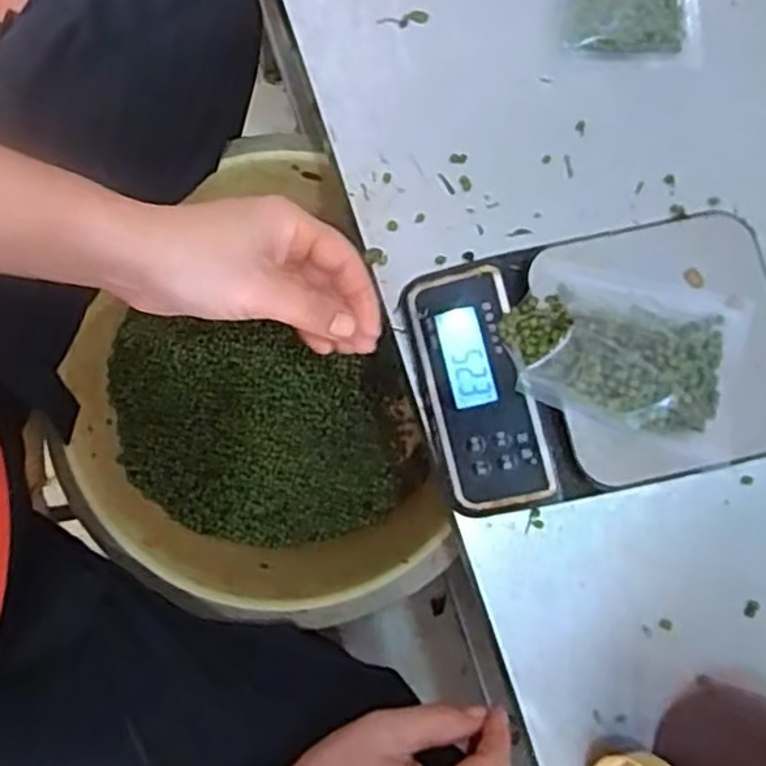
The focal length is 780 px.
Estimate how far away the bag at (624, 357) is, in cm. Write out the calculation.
Endpoints: (500, 333), (724, 362)
Actual span ≈ 13.0 cm
Apparent span = √((724 - 500)² + (362 - 333)²) = 226 px
Depth = focal length × actual span / apparent span = 780 × 13.0 / 226 = 44.9 cm
